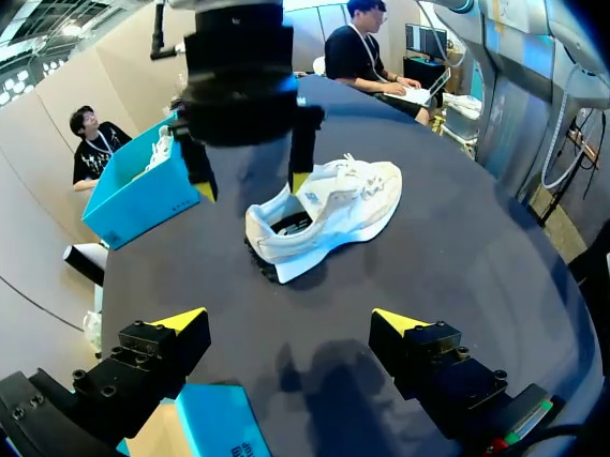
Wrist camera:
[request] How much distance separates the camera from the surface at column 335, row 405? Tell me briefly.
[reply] The distance between the lens and the surface at column 335, row 405 is 8.7 inches.
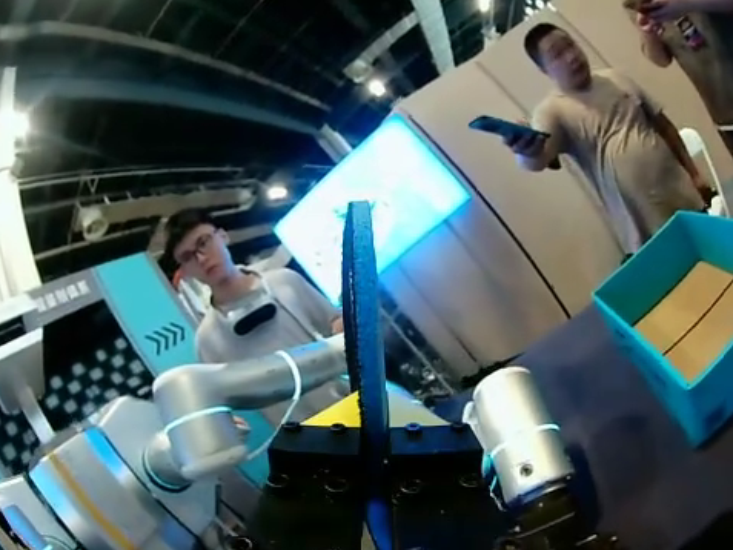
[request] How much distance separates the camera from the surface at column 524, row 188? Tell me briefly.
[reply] The distance between the lens and the surface at column 524, row 188 is 68.1 inches.
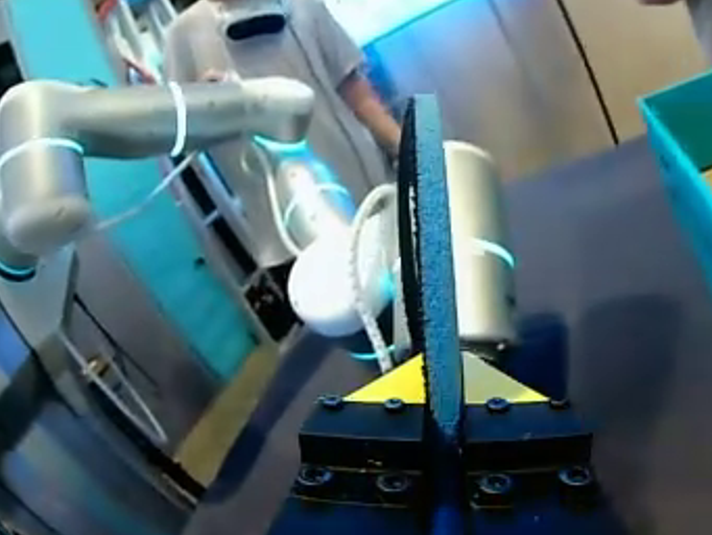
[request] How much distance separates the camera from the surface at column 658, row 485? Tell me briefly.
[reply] The distance between the lens and the surface at column 658, row 485 is 9.5 inches.
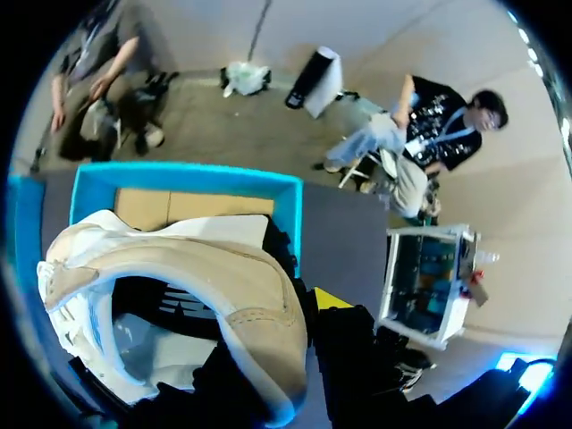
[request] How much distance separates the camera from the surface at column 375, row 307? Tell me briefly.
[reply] The distance between the lens and the surface at column 375, row 307 is 18.2 inches.
